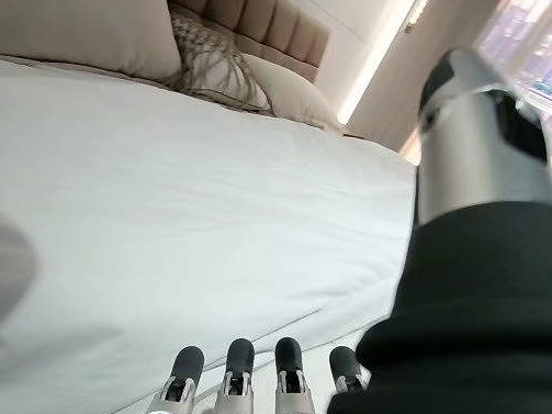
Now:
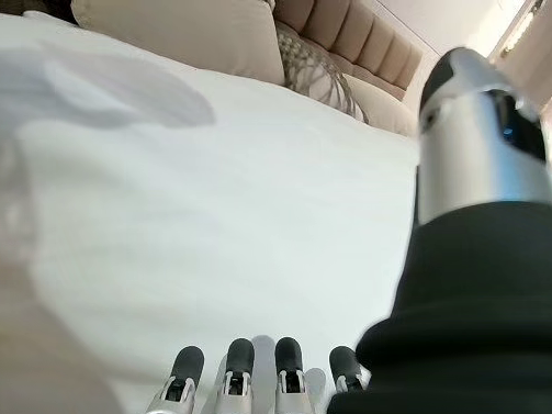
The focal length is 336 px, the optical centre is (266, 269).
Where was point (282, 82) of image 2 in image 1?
[179, 70]
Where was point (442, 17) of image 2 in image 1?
out of view
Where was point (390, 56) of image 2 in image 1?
[297, 33]
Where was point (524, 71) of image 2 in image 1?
[430, 45]
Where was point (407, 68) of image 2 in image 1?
[317, 45]
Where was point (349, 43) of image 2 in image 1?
[254, 23]
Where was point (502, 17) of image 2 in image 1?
out of view
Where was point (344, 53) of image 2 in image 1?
[249, 33]
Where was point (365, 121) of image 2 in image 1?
[270, 102]
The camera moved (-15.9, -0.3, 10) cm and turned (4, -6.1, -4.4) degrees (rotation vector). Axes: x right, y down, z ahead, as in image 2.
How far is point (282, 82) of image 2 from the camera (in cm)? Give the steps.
Match in image 1: (179, 70)
Lens distortion: small
With the camera's turn undone = (179, 70) rotated by (-4, 6.1, 4.4) degrees = (232, 99)
Disparity in x = 232 - 282 = -50 px
Pixels from centre = 232 - 266 = -34 px
Depth = (focal length * move right - pixels from centre * move ahead) / disparity = (336 * (-15.9) - (-34) * 10) / (-50) = (-5342.4 - (-340)) / (-50) = -5002.4 / (-50) = 100.0 cm
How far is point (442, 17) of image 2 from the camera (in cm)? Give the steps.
Match in image 1: out of view, so can't triangulate
Depth: about 181.4 cm
